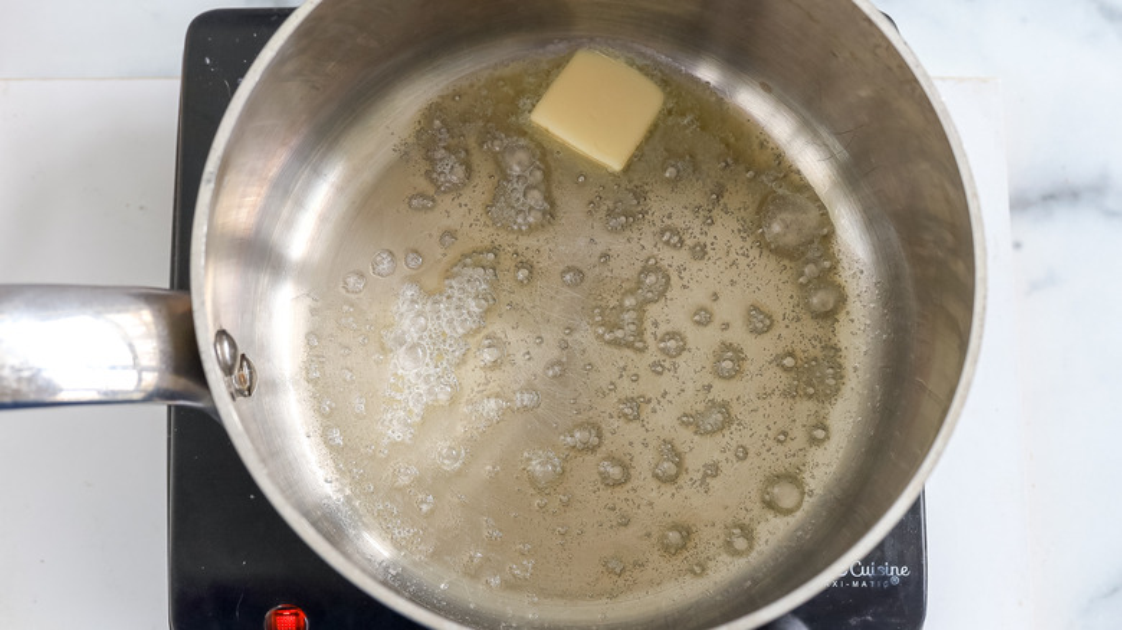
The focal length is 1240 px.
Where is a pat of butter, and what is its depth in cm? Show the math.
Location: (599, 108)
Edges: (543, 97), (653, 120)
Apparent span = √((653 - 543)² + (120 - 97)²) = 112 px
Real span ≈ 3.3 cm
Distance = focal length × real span / apparent span = 1240 × 3.3 / 112 = 36.5 cm
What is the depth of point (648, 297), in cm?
36.2
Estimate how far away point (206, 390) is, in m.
0.28
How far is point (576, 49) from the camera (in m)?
0.37
